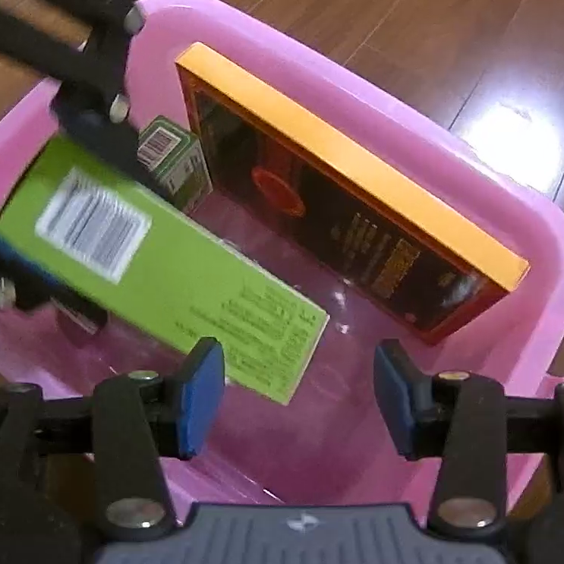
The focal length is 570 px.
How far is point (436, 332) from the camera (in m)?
0.285
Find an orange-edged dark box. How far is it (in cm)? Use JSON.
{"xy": [425, 263], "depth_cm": 23.9}
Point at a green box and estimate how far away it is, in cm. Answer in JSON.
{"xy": [83, 222], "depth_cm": 16.2}
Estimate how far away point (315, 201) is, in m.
0.266
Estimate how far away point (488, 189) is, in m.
0.221
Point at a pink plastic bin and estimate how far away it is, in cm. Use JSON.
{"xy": [315, 451], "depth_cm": 28.1}
